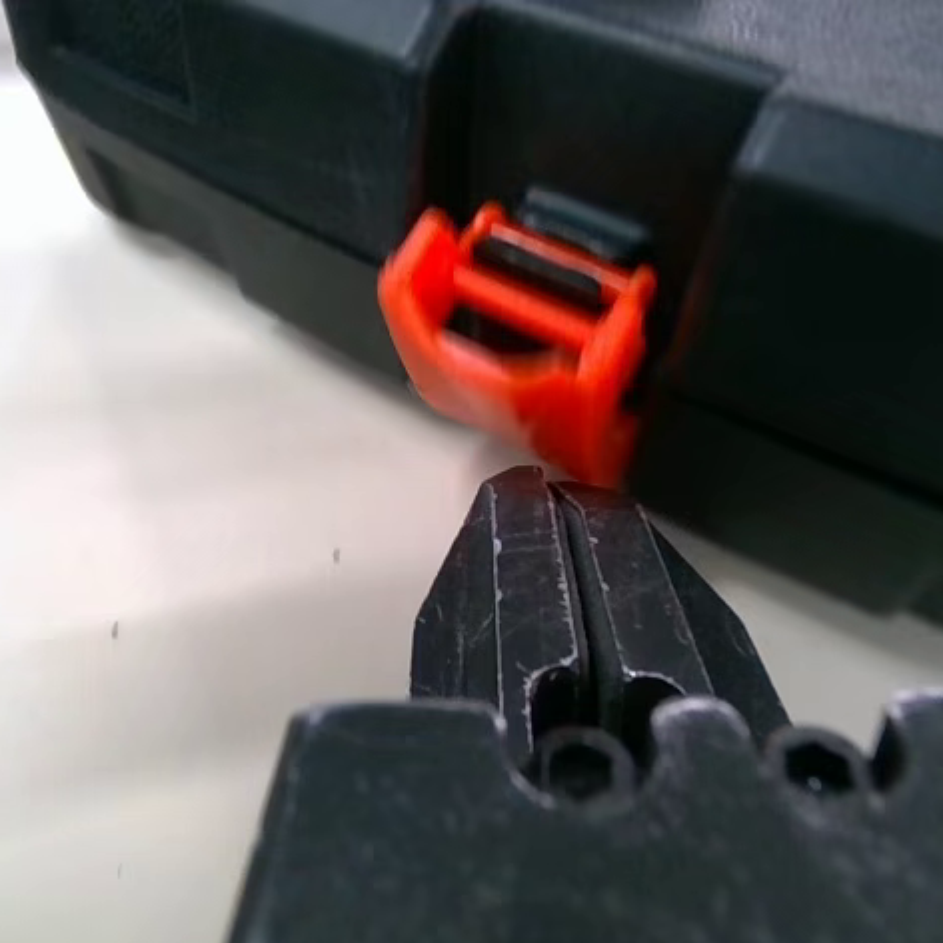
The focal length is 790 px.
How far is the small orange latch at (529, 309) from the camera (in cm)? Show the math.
Actual span ~ 2.2 cm
Edges: (480, 427), (558, 243)
Span in the image = sqrt((558 - 480)**2 + (427 - 243)**2) = 200 px
Depth = focal length * actual span / span in the image = 790 * 2.2 / 200 = 8.7 cm
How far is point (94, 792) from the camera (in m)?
0.085
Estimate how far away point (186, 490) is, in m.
0.110
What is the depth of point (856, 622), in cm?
10.2
